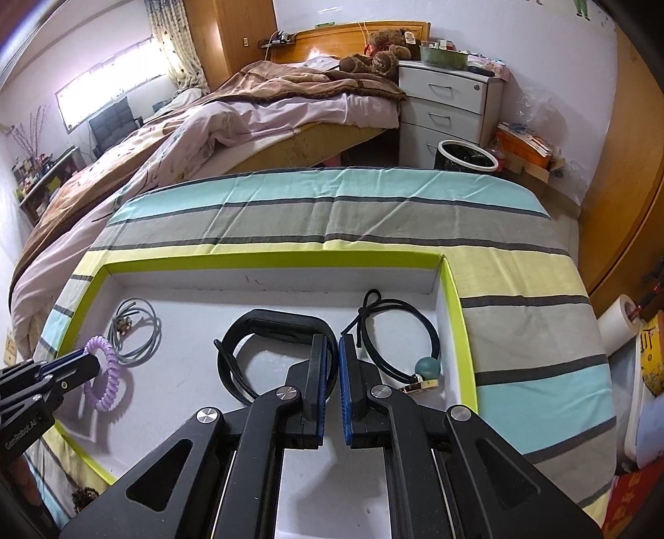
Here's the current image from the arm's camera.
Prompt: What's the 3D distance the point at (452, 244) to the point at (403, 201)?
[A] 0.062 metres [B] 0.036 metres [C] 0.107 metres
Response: A

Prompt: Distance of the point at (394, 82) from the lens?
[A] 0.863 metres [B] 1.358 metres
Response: A

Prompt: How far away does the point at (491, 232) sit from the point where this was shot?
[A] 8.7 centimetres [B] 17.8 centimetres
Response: B

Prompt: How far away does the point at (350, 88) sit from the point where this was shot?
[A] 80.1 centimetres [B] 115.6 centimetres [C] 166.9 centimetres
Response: A

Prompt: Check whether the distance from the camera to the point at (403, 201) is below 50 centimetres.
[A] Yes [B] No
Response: A

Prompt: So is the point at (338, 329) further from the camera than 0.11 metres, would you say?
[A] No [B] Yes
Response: B

